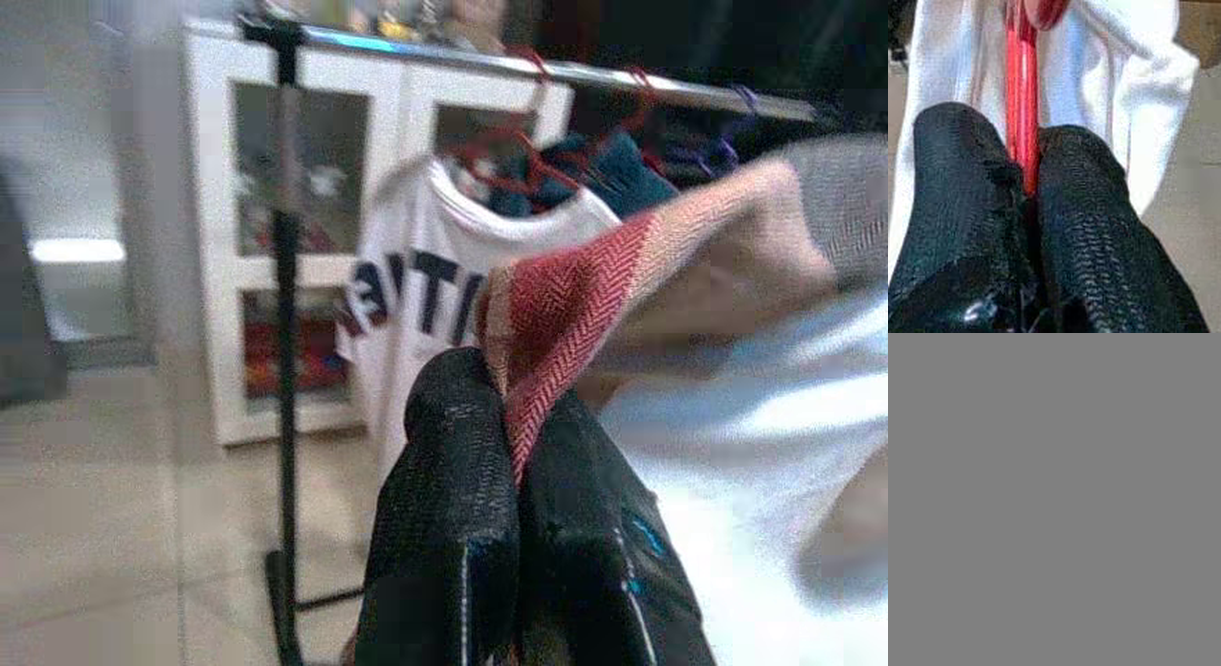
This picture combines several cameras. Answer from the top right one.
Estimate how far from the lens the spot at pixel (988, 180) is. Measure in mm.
73
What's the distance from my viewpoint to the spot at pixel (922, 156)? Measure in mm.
82
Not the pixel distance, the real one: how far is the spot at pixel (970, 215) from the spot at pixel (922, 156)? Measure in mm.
19
